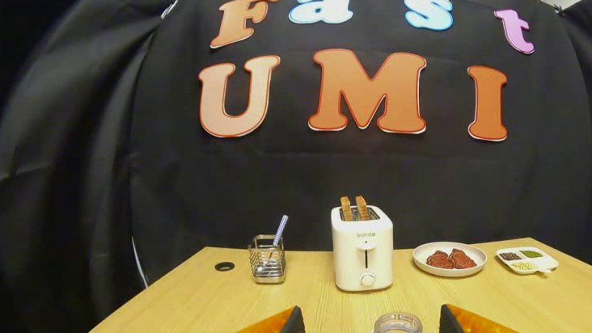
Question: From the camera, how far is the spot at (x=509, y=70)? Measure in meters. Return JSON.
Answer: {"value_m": 0.685}

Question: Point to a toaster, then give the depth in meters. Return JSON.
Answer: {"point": [362, 248], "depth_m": 0.452}

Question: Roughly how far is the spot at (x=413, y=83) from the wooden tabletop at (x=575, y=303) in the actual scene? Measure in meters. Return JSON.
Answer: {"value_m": 0.793}

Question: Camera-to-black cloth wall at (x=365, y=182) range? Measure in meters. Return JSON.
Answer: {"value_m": 0.730}

